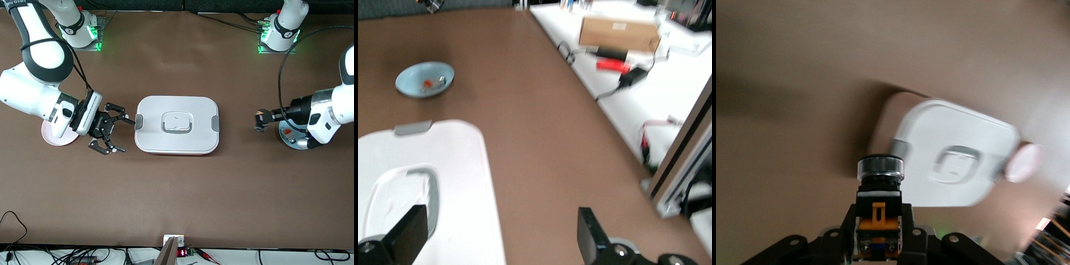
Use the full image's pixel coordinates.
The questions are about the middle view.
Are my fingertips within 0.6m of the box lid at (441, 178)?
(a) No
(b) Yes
b
